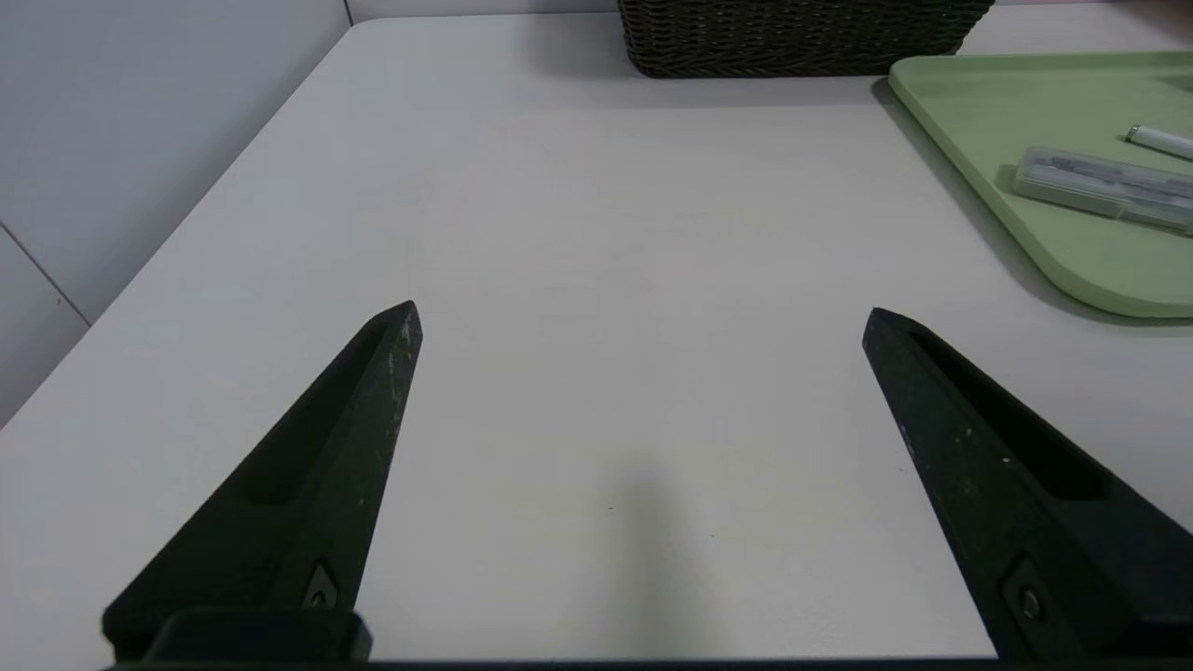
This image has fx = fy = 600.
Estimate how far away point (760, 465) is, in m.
0.21
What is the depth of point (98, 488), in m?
0.20
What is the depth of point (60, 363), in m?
0.25
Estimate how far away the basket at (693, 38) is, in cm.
41.8
